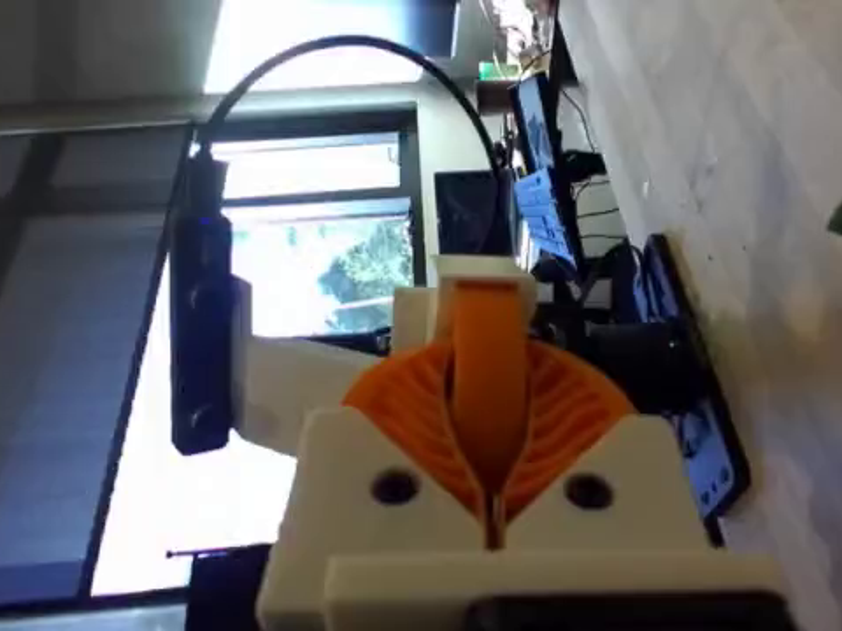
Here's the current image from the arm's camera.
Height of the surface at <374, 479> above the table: 17.9 cm
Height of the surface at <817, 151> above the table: 0.0 cm
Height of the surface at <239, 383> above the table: 27.9 cm
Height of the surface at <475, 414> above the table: 16.3 cm
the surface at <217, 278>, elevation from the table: 28.4 cm
